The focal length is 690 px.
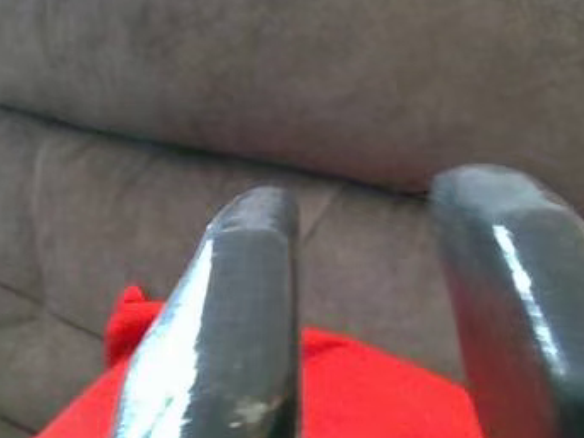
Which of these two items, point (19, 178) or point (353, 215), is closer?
point (353, 215)

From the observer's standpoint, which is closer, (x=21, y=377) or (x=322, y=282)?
(x=322, y=282)

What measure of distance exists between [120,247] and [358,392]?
262 millimetres

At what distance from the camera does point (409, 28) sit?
464 mm

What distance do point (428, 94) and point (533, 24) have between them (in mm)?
79

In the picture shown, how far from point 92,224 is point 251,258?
585 millimetres

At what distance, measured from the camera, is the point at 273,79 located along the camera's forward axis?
20.24 inches

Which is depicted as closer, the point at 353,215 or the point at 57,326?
the point at 353,215

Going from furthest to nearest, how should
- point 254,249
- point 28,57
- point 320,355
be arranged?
point 28,57
point 320,355
point 254,249

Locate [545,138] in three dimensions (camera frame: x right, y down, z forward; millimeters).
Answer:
(166, -52, 446)

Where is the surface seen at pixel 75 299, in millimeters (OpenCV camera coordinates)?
(-203, 75, 637)

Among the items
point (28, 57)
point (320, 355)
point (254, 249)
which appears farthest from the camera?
point (28, 57)

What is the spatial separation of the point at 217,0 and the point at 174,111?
0.324ft

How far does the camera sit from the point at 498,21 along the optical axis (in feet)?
1.452

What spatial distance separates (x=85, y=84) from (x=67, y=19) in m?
0.058

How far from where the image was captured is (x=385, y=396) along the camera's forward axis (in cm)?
46.7

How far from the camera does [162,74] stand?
1.831ft

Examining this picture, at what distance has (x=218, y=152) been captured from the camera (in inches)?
22.72

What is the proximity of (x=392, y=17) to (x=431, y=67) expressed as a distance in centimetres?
4.4

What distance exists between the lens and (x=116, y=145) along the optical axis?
625 millimetres

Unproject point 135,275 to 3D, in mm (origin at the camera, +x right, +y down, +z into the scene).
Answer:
(-139, 50, 601)

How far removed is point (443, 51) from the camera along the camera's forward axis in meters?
0.458

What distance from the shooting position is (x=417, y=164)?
0.488 m
